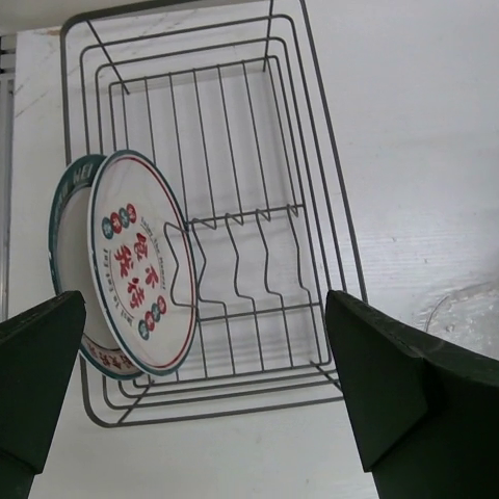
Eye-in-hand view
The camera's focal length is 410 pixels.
| required lateral move for the plate at [143, 272] | Left. |
| the dish rack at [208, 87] fingertip range | 41.9 centimetres. |
| the plate at [143, 272] approach-axis distance ahead of gripper | 14.2 centimetres. |
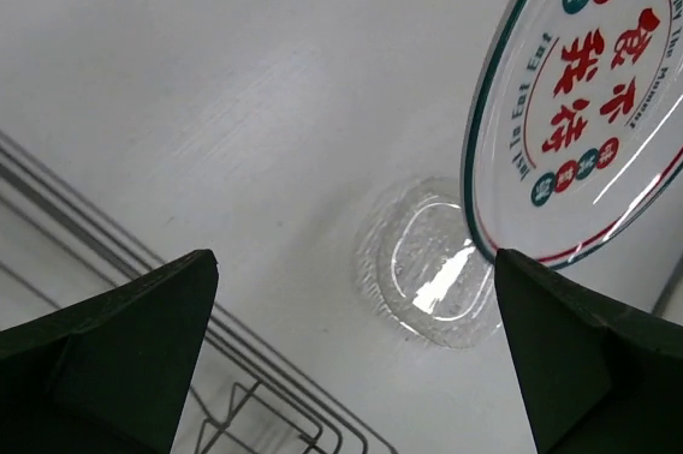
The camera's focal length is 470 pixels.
| required lateral move for the white plate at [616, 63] | Right. |
| the dish rack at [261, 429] fingertip range | 26.1 centimetres. |
| the white plate approach-axis distance ahead of gripper | 9.9 centimetres. |
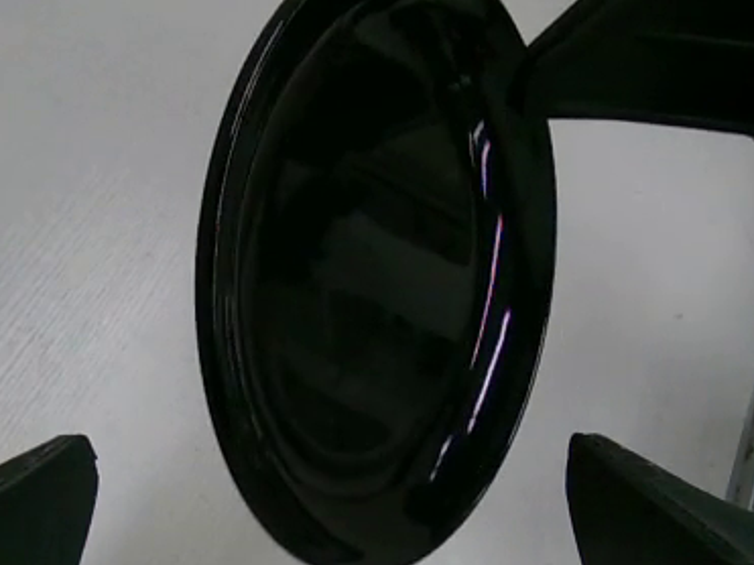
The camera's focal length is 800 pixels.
| required lateral move for the black plate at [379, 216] | Right. |
| the black plate approach-axis distance ahead of gripper | 7.9 centimetres. |
